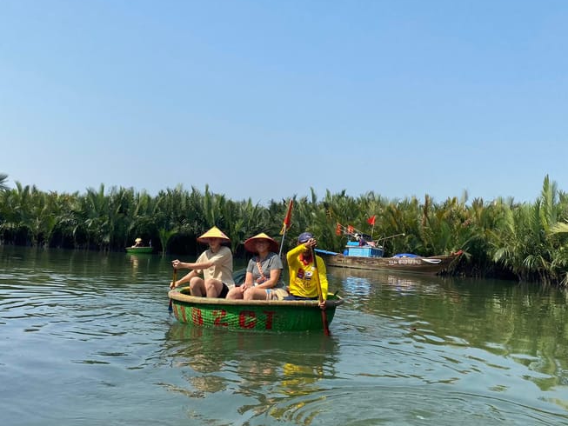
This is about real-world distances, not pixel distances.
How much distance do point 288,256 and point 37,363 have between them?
3.97 meters

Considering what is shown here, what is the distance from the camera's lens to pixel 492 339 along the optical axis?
396 inches

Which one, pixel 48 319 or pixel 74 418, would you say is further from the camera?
pixel 48 319

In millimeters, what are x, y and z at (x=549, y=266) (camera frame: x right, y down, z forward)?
(10080, 2034, 22267)

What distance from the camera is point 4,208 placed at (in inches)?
1428

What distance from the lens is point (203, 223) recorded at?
3794cm

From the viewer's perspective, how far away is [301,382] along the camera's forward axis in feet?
21.1

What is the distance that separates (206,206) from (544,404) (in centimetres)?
3213

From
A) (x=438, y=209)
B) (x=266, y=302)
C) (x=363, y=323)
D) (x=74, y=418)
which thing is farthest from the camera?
(x=438, y=209)

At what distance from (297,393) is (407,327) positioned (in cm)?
539

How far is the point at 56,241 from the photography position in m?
38.1

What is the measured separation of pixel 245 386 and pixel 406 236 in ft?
82.2

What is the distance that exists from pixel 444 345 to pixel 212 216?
95.1 ft

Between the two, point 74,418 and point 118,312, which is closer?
point 74,418

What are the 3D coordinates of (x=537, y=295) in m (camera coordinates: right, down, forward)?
(8.36, 2.71, 19.30)

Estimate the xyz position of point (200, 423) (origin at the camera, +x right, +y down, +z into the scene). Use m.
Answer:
(-0.70, 1.78, 5.02)

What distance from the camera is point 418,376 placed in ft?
22.8

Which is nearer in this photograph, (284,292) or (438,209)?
(284,292)

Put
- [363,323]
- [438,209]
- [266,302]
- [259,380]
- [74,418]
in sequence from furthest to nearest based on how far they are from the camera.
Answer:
[438,209] > [363,323] > [266,302] > [259,380] > [74,418]

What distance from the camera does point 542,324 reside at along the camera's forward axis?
12.1 meters

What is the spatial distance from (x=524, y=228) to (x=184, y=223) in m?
21.4

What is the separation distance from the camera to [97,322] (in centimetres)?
1011

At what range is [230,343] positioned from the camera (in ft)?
27.9
